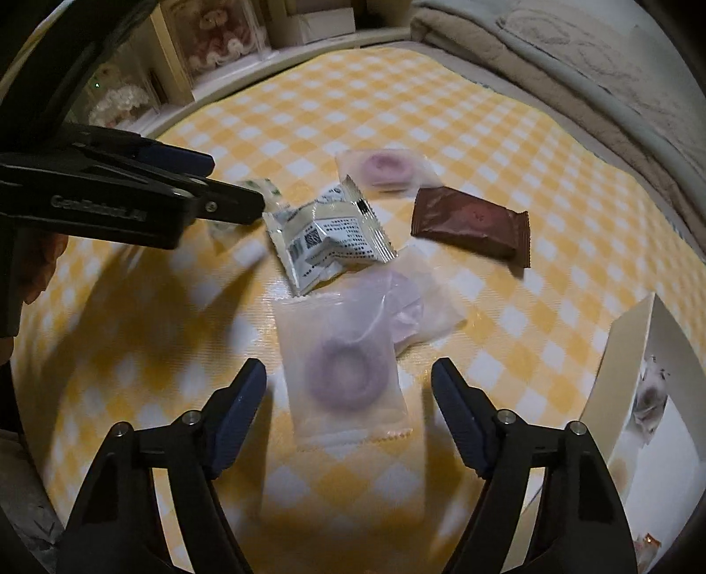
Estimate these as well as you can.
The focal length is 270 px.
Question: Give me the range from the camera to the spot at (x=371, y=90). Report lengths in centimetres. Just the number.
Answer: 26.2

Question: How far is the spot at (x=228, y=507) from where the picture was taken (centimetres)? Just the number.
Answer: 9.9

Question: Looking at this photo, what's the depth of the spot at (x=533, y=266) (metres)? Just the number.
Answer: 0.164

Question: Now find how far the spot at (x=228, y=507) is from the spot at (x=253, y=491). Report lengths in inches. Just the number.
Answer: 0.8

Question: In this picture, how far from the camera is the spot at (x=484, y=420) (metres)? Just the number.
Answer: 0.070

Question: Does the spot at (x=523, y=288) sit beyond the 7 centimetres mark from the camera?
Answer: yes

